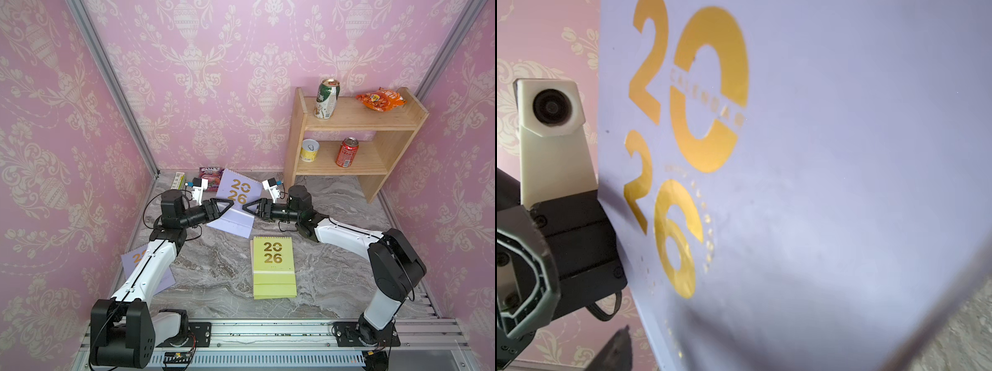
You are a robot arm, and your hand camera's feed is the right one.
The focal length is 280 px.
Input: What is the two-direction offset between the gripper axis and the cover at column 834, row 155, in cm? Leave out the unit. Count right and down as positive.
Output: 2, -7
